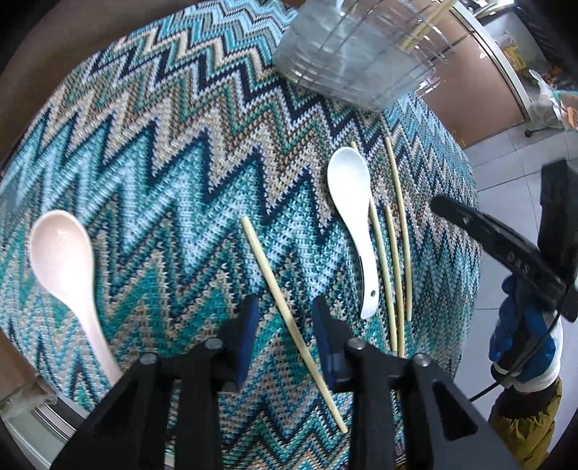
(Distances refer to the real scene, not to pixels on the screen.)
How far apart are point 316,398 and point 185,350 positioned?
101mm

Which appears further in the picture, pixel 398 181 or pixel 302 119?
pixel 398 181

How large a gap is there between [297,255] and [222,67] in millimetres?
181

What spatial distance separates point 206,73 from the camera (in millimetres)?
141

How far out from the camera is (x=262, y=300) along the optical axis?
0.438ft

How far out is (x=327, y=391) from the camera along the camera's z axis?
13.8 cm

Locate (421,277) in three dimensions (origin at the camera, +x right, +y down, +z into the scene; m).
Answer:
(0.141, 0.036, 0.199)

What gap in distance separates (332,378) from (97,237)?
14.3 centimetres

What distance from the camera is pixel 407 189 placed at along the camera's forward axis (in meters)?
0.21

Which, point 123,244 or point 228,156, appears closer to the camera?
point 123,244

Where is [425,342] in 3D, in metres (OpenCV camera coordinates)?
(0.153, 0.108, 0.190)

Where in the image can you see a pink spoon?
(65, 268)

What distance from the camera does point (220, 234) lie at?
130mm

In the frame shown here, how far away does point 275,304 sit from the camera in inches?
5.36

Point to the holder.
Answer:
(354, 51)

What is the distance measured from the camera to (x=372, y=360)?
68 mm

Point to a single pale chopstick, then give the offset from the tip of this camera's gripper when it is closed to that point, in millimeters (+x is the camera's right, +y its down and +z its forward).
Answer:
(289, 318), offset (2, 13, 5)

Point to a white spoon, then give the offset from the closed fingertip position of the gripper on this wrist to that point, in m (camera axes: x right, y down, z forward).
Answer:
(356, 221), offset (0.054, -0.052, 0.033)

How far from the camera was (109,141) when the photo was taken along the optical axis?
4.16 inches

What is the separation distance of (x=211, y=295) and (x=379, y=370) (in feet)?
0.32

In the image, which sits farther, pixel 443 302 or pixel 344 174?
pixel 443 302
